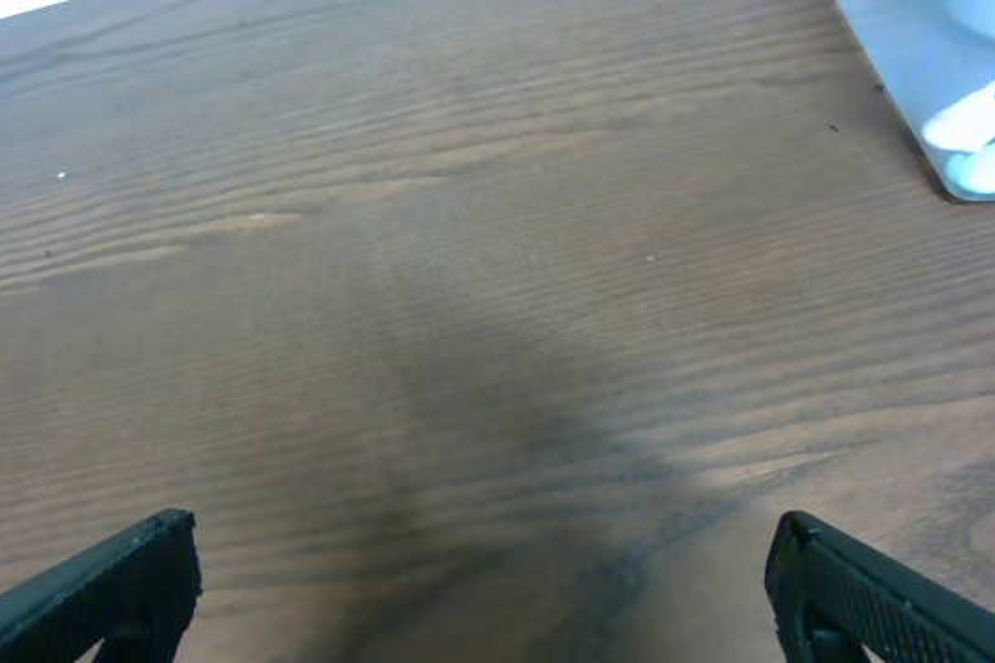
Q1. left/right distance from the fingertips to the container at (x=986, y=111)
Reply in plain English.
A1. The off-center distance of the container at (x=986, y=111) from the gripper centerline is 213 mm right.

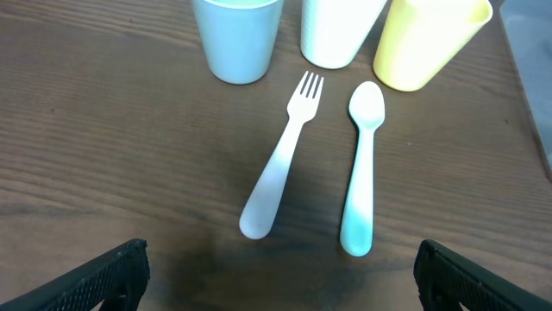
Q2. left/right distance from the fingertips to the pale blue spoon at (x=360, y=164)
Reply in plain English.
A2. The off-center distance of the pale blue spoon at (x=360, y=164) from the gripper centerline is 67 mm right.

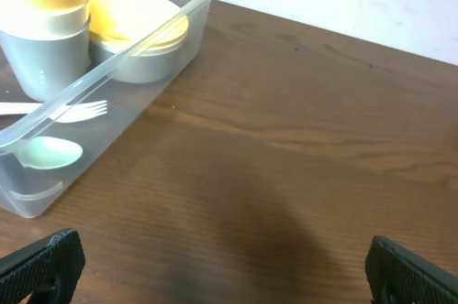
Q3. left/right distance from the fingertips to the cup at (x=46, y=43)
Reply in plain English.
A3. The off-center distance of the cup at (x=46, y=43) from the gripper centerline is 135 mm left.

